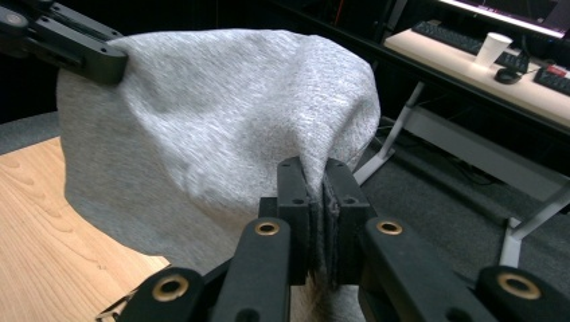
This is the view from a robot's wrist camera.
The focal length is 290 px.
Relative to the camera, the white paper cup seen at (x=495, y=46) sits at a depth of 36.9 inches.
The dark mouse seen at (x=507, y=75) has a depth from the camera of 35.2 inches.
Straight-line distance, the spot at (x=437, y=28) to the white paper cup seen at (x=495, y=46): 10.8 inches.
A straight line from the spot at (x=422, y=94) to the dark mouse seen at (x=507, y=75) would be 19.2 inches long.
The nearer to the camera, of the spot at (x=319, y=281) and the spot at (x=422, y=94), is the spot at (x=319, y=281).
In this image, the depth of the spot at (x=305, y=85) is roughly 5.2 inches.
The distance of the spot at (x=221, y=85) from the spot at (x=307, y=146) is about 3.5 inches.
